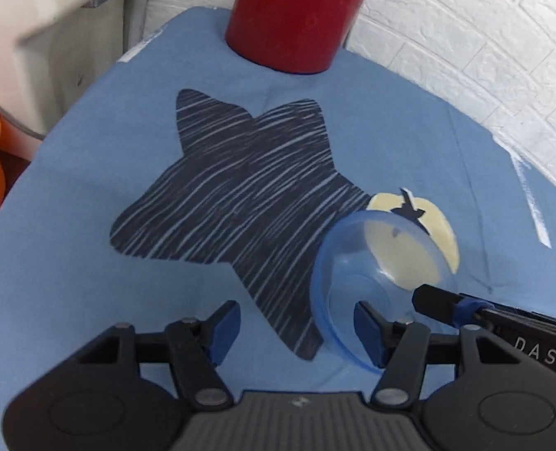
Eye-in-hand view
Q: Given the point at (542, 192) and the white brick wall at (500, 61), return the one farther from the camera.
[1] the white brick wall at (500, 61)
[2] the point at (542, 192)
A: 2
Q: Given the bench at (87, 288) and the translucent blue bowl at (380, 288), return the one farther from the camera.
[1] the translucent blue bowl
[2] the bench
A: 1
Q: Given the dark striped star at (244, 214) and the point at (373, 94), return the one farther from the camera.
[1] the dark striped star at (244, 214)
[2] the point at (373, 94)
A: 2
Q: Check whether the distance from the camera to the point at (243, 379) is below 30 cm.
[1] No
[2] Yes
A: 2
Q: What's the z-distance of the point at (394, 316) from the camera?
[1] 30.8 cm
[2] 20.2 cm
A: 2
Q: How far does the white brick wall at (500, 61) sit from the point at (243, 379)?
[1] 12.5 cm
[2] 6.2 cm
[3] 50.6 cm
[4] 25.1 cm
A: 3
